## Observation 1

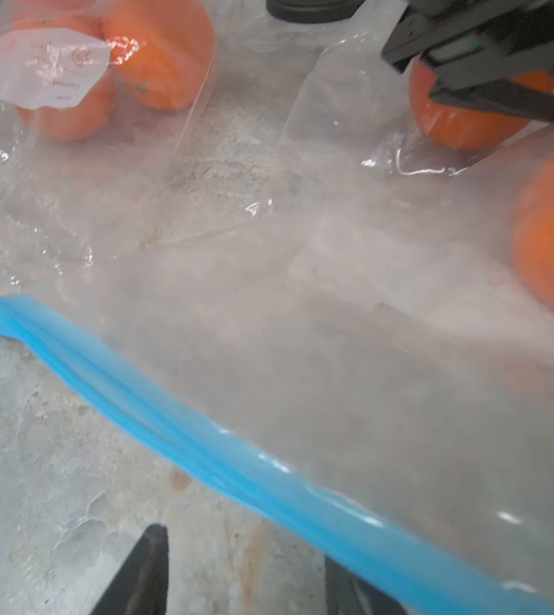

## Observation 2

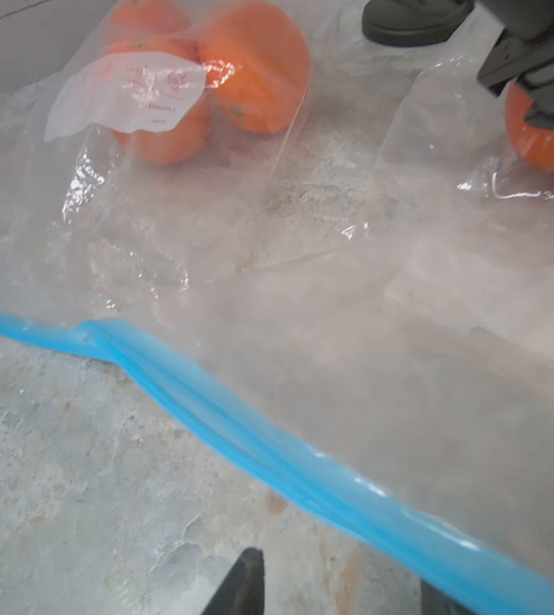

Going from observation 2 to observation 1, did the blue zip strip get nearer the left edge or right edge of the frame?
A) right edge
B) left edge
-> B
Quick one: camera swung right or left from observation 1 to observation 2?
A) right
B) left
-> B
